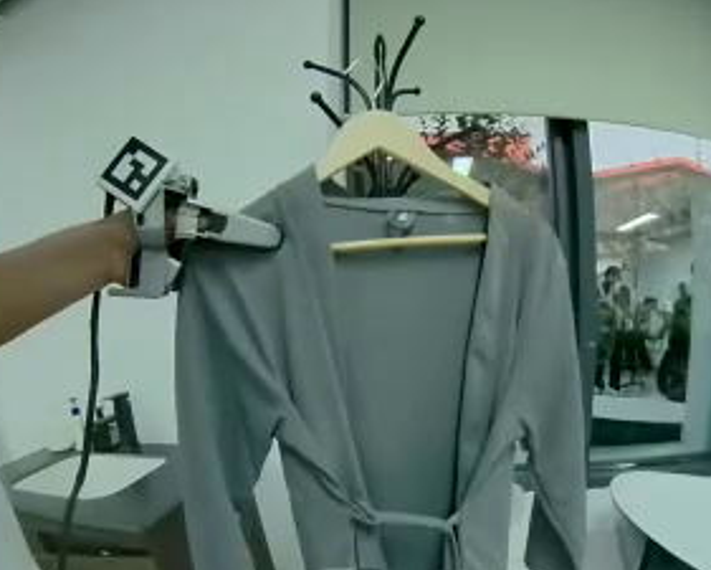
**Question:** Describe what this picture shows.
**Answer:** A hand-held gripper with a square black-and-white marker reaches to the shoulder of a grey robe on a wooden hanger, which hangs from a black coat rack near a window.

**Question:** Please tell me the depth of the spot at pixel [408, 155] as seen from the camera. Tell me briefly.
**Answer:** 45.0 centimeters, roughly.

**Question:** What is the depth value of the spot at pixel [436, 437]? Tell me briefly.
**Answer:** Close to 39.9 centimeters.

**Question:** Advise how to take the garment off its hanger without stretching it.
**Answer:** Untie the belt at the waist, then support the hanger while easing one shoulder off at a time.

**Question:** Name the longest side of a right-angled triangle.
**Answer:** The hypotenuse

**Question:** How much further from the lens than the spot at pixel [213, 383] is the spot at pixel [170, 482]? Answer in a sentence.
**Answer:** It's 39.0 centimeters farther away.

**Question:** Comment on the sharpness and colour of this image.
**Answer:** The image is rather soft and low in detail, with a slight greenish tint.

**Question:** Camera distance of the robe located at [370, 404]? Answer in a sentence.
**Answer:** The depth is 41.1 centimeters.

